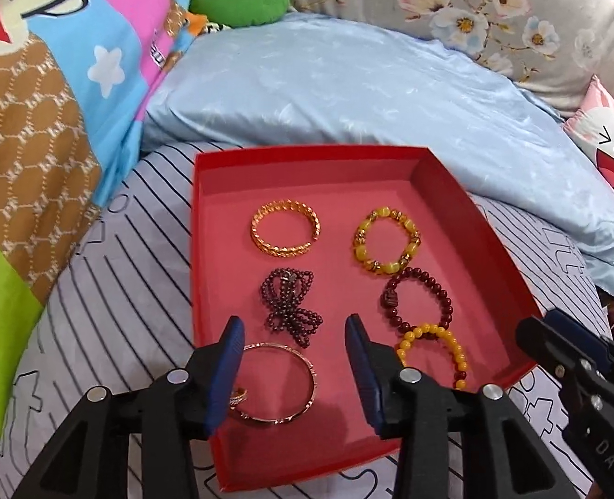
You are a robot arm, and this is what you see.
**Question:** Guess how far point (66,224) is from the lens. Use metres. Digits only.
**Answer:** 0.191

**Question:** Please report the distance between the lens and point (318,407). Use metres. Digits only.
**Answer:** 0.161

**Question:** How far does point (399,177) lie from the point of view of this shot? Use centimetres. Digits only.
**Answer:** 30.6

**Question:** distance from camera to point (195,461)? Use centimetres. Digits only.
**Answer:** 12.8

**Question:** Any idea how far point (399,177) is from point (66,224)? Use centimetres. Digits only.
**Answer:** 34.7

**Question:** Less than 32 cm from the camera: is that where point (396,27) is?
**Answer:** No.

